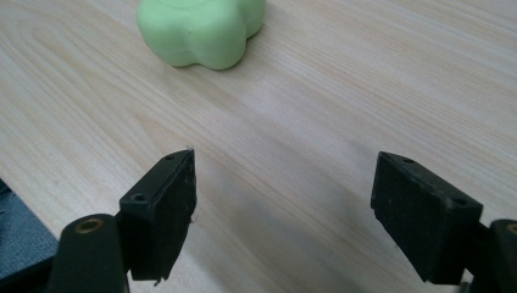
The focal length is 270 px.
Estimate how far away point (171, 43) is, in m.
0.125
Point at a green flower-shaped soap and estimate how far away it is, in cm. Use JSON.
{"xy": [201, 28], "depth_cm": 11.8}
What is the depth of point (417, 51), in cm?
14.3
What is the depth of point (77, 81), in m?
0.155
